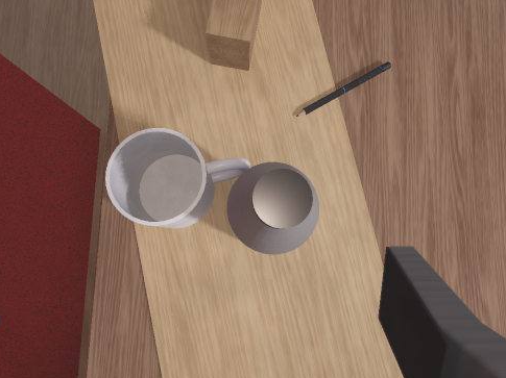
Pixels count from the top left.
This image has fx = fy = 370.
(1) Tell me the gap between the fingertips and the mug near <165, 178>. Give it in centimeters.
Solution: 28.9 cm
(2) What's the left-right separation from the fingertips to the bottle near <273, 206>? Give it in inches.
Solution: right: 1.0 in
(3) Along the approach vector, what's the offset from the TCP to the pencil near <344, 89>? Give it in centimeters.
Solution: 32.2 cm
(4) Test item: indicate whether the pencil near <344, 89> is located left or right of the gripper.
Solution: right
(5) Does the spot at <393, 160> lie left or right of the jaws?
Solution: right
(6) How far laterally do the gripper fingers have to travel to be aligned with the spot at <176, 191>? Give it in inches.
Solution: left: 2.6 in
